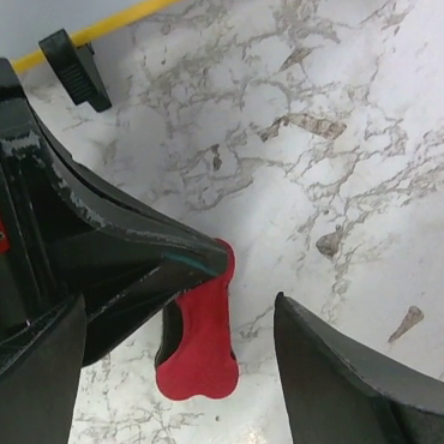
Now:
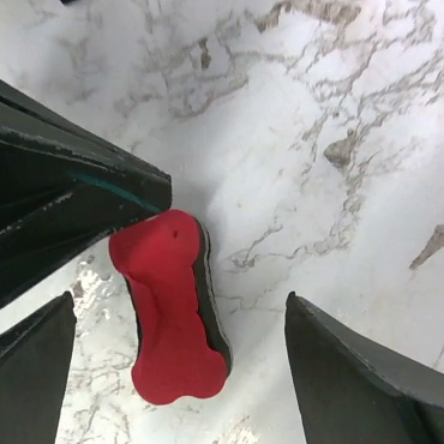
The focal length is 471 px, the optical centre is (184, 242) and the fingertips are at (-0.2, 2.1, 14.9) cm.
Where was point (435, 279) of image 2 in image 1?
[409, 351]
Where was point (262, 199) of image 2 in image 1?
[264, 281]
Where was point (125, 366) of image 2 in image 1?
[146, 420]
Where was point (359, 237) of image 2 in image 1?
[345, 314]
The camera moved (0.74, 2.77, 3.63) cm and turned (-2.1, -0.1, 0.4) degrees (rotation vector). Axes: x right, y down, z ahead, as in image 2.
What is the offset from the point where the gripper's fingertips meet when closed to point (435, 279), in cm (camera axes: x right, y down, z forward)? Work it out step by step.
Match in image 1: (409, 351)
Lens distortion: small
With the camera's turn undone = (409, 351) rotated by (2.1, 0.1, -0.4) degrees = (409, 331)
Parallax in y = 331 - 279 = 52 px
Pixels from centre = 331 - 242 = 89 px
Depth = (focal length · move down - pixels from centre · move ahead) / parallax = (471 · 2.77 - 89 · 3.63) / 52 = (1304.67 - 323.07) / 52 = 981.6 / 52 = 18.9 cm
Right of the camera = (x - centre x) · depth / focal length = (435 - 184) · 18.9 / 471 = 10.1 cm
Down from the camera = (y - centre y) · depth / focal length = (279 - 242) · 18.9 / 471 = 1.5 cm
From the fingertips = (right, down, depth) - fingertips = (10.1, 1.5, 18.9) - (-0.2, 2.1, 14.9) = (10.3, -0.6, 4.0) cm
Would the fingertips close on that exact spot? no
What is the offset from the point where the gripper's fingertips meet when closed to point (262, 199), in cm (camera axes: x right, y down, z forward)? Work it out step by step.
Match in image 1: (264, 281)
Lens distortion: small
With the camera's turn undone = (264, 281) rotated by (2.1, 0.1, -0.4) degrees = (265, 263)
Parallax in y = 263 - 199 = 64 px
Pixels from centre = 263 - 242 = 21 px
Depth = (focal length · move down - pixels from centre · move ahead) / parallax = (471 · 2.77 - 21 · 3.63) / 64 = (1304.67 - 76.23) / 64 = 1228.44 / 64 = 19.2 cm
Right of the camera = (x - centre x) · depth / focal length = (262 - 184) · 19.2 / 471 = 3.2 cm
Down from the camera = (y - centre y) · depth / focal length = (199 - 242) · 19.2 / 471 = -1.8 cm
From the fingertips = (right, down, depth) - fingertips = (3.2, -1.8, 19.2) - (-0.2, 2.1, 14.9) = (3.4, -3.9, 4.3) cm
Would the fingertips close on that exact spot? no
